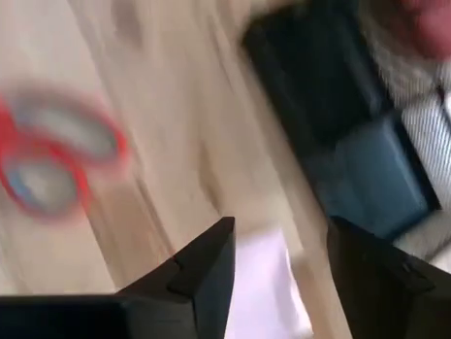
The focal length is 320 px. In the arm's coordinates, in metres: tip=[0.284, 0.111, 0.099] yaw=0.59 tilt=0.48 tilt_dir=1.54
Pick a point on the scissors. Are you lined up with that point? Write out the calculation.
Scissors: pixel (40, 134)
Spot straight below the gripper: (222, 206)
Gap right in the image ≈ -0.111 m
Gap up in the image ≈ 0.044 m
Image right, in the arm's axes = (cos(yaw), sin(yaw)) = (cos(0.59), sin(0.59)) = (0.831, 0.556)
Image up, in the arm's axes = (-sin(yaw), cos(yaw)) = (-0.556, 0.831)
Move = gap right · image right + gap up · image up = -0.111 · (0.831, 0.556) + 0.044 · (-0.556, 0.831) = (-0.117, -0.025) m
Goal = tip + move = (0.284, 0.111) + (-0.117, -0.025) = (0.167, 0.086) m
Distance to move = √((-0.117)² + (-0.025)²) = 0.120 m
Lined up (within 0.02 m)? 0.120 ≥ 0.02, so no
